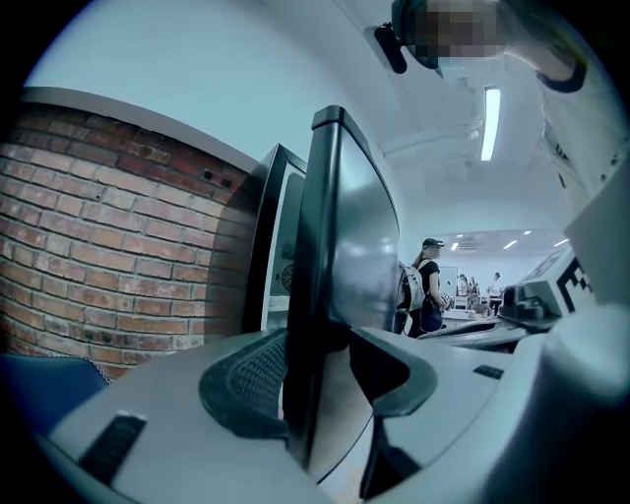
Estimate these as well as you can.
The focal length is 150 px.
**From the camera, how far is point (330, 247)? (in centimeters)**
About 10.4 cm.

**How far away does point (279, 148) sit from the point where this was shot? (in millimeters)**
About 171 mm.

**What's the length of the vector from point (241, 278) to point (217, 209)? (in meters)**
About 0.456 m.

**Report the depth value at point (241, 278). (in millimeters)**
About 159 mm.

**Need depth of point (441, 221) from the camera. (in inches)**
About 91.2 in.

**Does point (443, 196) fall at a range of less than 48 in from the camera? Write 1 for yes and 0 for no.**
0

